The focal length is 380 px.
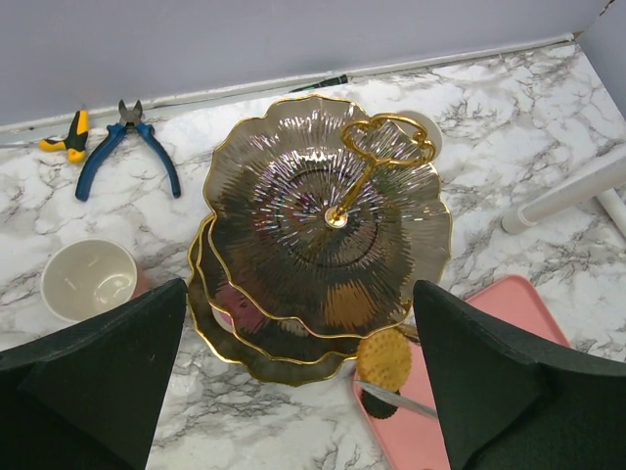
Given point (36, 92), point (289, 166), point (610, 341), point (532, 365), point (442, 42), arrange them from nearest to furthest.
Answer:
point (532, 365) → point (289, 166) → point (36, 92) → point (610, 341) → point (442, 42)

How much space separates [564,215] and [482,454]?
0.644m

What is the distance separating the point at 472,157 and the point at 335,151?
410 millimetres

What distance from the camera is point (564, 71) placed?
718 mm

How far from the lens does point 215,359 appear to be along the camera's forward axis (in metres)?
0.449

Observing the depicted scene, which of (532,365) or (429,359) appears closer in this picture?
(532,365)

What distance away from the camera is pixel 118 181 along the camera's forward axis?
1.608 ft

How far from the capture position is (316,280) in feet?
0.825

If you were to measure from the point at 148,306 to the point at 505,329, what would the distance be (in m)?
0.101

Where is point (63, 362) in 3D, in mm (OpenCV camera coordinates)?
(-51, 25, 77)

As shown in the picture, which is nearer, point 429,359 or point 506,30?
point 429,359

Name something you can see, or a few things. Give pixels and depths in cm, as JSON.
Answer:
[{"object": "stand", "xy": [293, 196], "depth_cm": 27.2}]

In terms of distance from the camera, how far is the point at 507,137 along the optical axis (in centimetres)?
64.1

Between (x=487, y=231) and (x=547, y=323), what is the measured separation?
15.4cm

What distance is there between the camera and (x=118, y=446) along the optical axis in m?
0.099

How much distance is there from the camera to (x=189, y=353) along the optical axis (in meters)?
0.445

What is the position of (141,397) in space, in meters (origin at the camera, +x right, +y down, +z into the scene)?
(-0.051, 0.046, 0.111)

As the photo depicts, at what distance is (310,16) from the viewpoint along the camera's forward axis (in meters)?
0.500
